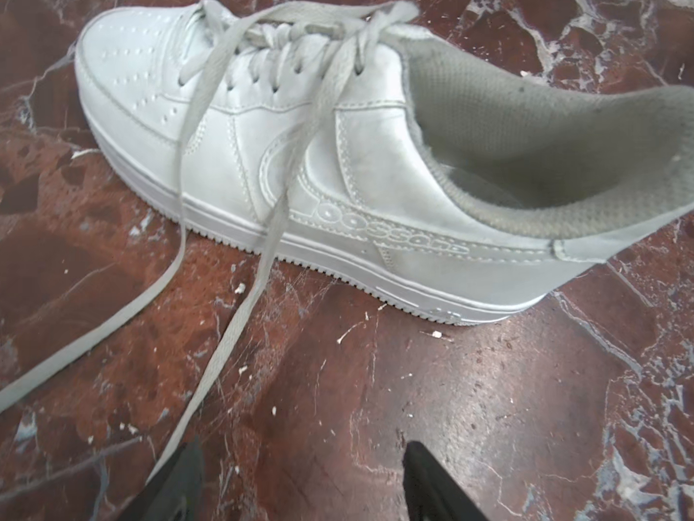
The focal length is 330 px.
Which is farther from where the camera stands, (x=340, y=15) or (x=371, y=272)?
(x=371, y=272)

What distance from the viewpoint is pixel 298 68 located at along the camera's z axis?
129 millimetres

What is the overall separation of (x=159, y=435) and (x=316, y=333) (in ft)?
0.307

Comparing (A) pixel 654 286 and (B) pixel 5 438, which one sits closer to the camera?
(B) pixel 5 438

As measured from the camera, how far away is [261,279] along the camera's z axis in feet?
0.553

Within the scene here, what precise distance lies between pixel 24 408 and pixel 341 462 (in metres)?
0.163

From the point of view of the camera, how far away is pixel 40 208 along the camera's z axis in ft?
0.586

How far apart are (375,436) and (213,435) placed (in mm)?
82

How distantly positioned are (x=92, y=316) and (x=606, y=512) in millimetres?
281

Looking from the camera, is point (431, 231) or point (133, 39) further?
point (133, 39)

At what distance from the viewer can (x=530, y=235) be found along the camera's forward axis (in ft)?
0.386

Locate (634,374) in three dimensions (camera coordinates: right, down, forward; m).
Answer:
(0.157, 0.060, 0.205)

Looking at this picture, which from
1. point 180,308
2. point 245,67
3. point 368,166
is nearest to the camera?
point 368,166

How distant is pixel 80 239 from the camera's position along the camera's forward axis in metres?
0.177

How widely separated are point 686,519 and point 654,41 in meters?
0.316

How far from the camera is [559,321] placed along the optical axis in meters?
0.209

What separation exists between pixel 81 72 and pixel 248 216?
0.121m

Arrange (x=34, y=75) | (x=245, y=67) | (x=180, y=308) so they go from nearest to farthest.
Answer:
1. (x=245, y=67)
2. (x=180, y=308)
3. (x=34, y=75)

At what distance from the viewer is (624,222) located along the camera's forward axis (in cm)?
11.0

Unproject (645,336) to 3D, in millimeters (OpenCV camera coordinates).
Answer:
(169, 42, 214)

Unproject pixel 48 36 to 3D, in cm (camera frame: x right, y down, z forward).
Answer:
(-22.2, -15.5, 22.1)

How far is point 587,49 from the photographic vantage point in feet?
0.959

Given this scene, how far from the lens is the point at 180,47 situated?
0.150 m
